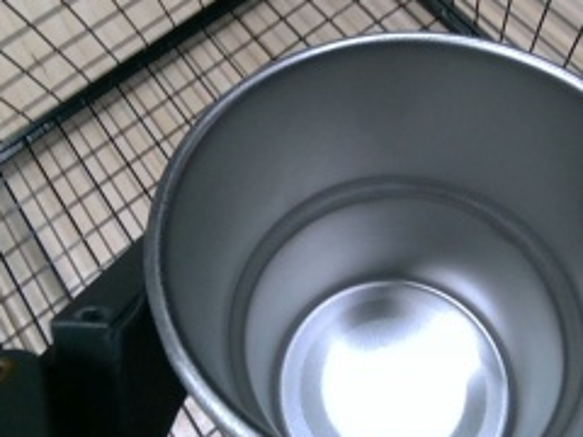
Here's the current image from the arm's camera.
Query: How far into the scene is the surface at x=27, y=115, counting from the camera? [cm]
Result: 22.3cm
Query: Estimate how far the surface at x=93, y=226 lies from the surface at x=88, y=406 in the physical scene. [cm]
Result: 13.7cm
Query: Between the surface at x=27, y=115 and the surface at x=57, y=297, how far is it? [cm]
Result: 7.9cm
